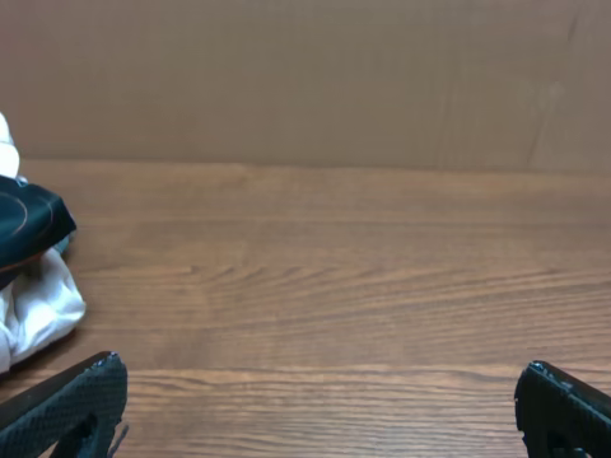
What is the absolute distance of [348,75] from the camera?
21.89 inches

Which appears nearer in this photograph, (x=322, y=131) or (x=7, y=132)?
(x=7, y=132)

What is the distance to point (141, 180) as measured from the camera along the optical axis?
1.853 ft

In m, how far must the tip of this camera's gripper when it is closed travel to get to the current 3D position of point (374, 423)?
0.196

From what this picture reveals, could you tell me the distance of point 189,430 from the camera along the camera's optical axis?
25.8 cm

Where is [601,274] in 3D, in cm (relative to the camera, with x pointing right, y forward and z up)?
(30.2, 40.4, -4.6)

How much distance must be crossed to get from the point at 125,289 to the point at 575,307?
15.95 inches

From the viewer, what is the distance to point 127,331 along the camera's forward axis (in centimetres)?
32.9

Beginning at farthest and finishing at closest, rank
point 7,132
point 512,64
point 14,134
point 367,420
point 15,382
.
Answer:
1. point 14,134
2. point 512,64
3. point 7,132
4. point 15,382
5. point 367,420

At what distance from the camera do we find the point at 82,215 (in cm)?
47.8

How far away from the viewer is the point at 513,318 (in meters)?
0.348

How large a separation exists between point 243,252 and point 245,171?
20.7cm

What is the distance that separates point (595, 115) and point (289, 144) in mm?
449

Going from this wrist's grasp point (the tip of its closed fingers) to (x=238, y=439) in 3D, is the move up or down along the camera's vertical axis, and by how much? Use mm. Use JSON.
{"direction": "down", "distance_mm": 95}

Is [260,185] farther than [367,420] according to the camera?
Yes

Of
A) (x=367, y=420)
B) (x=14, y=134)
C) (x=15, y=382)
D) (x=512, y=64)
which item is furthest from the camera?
(x=14, y=134)

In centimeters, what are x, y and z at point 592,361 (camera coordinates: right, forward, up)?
(22.3, 30.8, -10.3)

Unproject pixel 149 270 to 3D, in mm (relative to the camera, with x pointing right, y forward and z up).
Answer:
(-146, 395, -39)

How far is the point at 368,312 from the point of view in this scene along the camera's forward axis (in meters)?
0.352

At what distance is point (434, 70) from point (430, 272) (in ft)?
0.989

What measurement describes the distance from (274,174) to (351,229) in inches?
6.83

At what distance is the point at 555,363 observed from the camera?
0.307 meters

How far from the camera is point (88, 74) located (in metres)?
0.560

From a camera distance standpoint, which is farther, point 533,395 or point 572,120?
point 572,120

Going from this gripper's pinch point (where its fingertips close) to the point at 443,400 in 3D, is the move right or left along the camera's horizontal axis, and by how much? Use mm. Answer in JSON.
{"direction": "right", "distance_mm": 91}

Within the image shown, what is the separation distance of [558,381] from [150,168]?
593 millimetres

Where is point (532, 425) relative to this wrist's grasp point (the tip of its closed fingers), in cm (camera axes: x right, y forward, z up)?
(4.5, -0.9, -0.8)
